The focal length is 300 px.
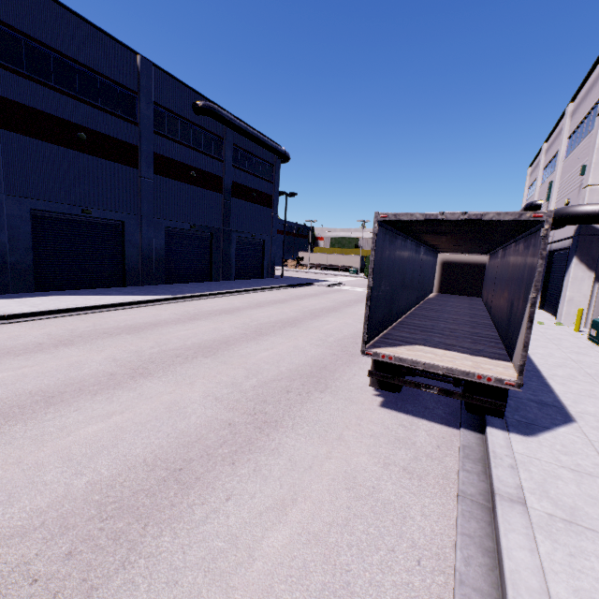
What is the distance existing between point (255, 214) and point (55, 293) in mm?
19798

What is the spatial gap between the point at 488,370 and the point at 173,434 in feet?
18.5

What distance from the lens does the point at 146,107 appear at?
19969mm

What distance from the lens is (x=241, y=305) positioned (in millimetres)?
17656

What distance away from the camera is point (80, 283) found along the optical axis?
60.1 feet

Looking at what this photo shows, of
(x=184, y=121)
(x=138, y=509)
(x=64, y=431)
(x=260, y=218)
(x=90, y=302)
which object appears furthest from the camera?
(x=260, y=218)

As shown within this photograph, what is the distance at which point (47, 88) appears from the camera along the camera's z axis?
15.6m

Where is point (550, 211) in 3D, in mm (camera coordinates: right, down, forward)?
(3773, -1328, 4496)

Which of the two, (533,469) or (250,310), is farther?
(250,310)

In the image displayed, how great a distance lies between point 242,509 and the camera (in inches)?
146

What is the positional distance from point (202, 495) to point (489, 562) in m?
3.35

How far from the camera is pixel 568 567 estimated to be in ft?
9.74

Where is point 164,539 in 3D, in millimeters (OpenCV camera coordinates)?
(-1472, 2613, 3260)

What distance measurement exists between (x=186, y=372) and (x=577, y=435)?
325 inches

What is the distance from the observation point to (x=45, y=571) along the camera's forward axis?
2871 mm

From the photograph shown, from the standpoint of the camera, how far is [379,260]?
6473 mm

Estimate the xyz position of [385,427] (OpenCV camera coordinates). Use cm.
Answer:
(164, 245, 575)

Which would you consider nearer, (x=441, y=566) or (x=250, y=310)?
(x=441, y=566)

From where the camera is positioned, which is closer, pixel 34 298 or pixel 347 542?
pixel 347 542

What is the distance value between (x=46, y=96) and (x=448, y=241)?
68.4 ft

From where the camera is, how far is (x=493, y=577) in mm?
3014

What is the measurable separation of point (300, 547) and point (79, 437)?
155 inches

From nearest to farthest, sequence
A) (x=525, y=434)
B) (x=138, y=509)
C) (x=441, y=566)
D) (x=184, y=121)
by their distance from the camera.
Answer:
1. (x=441, y=566)
2. (x=138, y=509)
3. (x=525, y=434)
4. (x=184, y=121)
